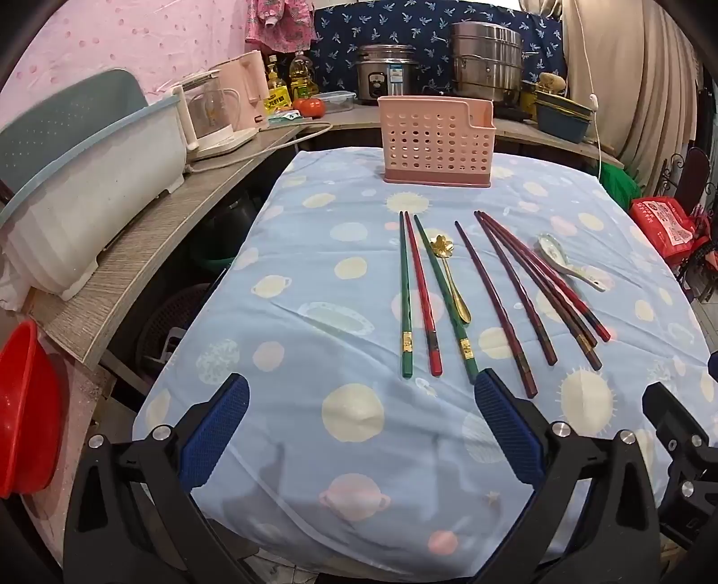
Q: I want to know how far the point at (234, 472) is from the point at (433, 220). [inches]
A: 13.9in
Q: Please tell me the depth of the point at (433, 220) as seen from the camera. [inches]
A: 13.7in
Q: Estimate the distance between the camera and the point at (368, 462). [inches]
A: 6.4in
Q: Which sits further from the lens, the point at (444, 287) or the point at (234, 472)?
A: the point at (444, 287)
Q: Who's closer to the camera, the point at (531, 356) or the point at (387, 464)?
A: the point at (387, 464)
Q: Please report the distance between the lens and the point at (435, 381). [inches]
A: 7.8in
